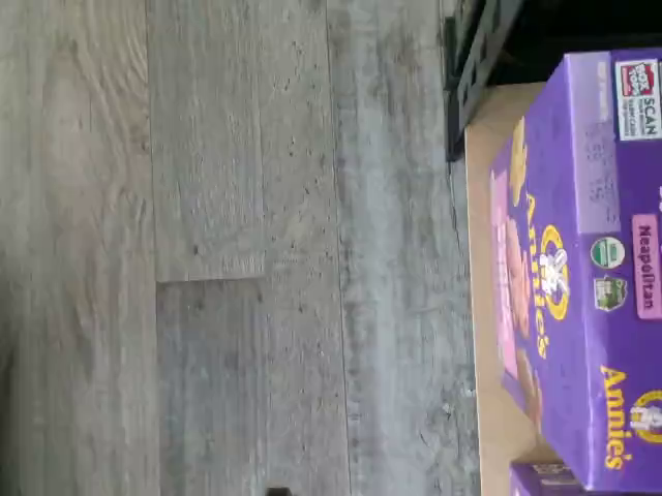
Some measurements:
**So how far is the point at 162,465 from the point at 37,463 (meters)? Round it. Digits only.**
0.10

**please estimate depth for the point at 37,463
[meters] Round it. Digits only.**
0.48

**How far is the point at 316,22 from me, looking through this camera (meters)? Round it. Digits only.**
0.49

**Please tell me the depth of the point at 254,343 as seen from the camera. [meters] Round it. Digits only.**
0.47

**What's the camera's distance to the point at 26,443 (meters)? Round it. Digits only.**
0.48

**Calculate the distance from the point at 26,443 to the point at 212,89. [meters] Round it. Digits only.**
0.31

